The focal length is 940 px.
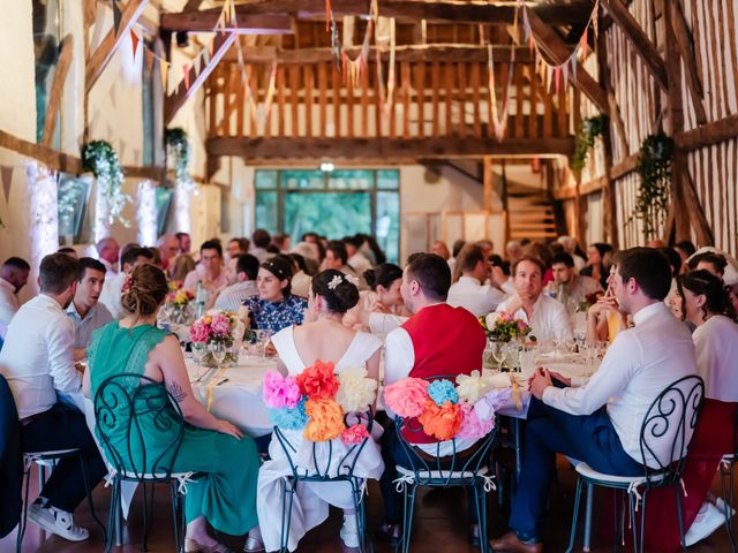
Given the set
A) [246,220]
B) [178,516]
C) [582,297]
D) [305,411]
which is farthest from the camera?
[246,220]

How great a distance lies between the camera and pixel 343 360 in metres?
3.98

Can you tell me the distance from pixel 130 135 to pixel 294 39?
6109 mm

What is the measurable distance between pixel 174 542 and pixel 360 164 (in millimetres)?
13696

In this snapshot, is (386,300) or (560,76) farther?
(560,76)

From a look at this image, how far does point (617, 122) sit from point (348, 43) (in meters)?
5.36

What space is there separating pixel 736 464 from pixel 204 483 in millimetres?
3594

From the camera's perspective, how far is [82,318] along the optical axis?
5.35m

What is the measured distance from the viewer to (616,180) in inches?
503

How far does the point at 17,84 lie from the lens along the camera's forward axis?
8.30 meters

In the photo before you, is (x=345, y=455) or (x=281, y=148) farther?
(x=281, y=148)

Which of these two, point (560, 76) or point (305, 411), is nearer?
point (305, 411)

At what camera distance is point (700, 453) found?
14.1 ft

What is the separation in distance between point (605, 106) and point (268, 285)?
798cm

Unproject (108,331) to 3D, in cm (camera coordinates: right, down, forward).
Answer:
(-111, 23, 402)

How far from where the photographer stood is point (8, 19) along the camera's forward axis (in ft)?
26.2

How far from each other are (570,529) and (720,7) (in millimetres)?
5748

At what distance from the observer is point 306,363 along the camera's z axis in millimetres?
3979

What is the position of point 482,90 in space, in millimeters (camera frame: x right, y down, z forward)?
(1883, -3087, 15609)

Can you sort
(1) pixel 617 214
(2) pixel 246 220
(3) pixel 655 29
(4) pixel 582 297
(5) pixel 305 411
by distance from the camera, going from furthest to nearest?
(2) pixel 246 220, (1) pixel 617 214, (3) pixel 655 29, (4) pixel 582 297, (5) pixel 305 411

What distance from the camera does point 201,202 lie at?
611 inches

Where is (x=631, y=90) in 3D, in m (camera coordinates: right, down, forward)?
(3.27, -2.32, 11.74)

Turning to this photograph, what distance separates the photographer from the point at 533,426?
432 centimetres
